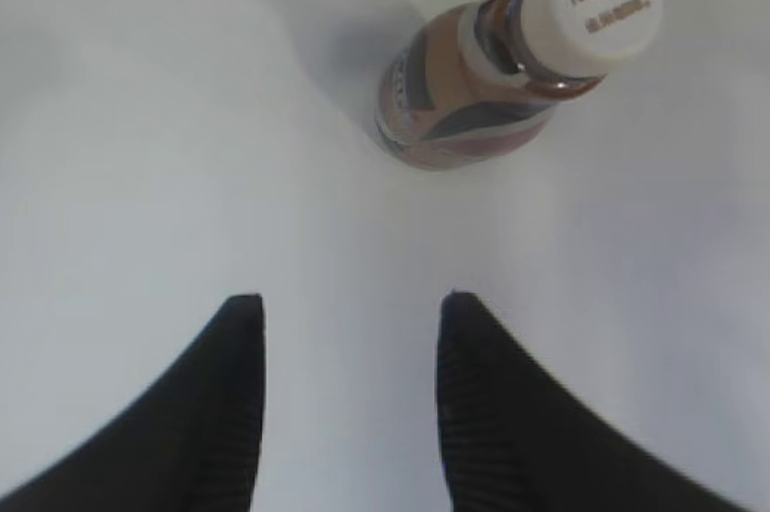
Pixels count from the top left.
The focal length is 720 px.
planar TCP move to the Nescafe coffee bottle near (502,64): right by 4 cm, up by 2 cm
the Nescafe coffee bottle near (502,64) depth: 21 cm
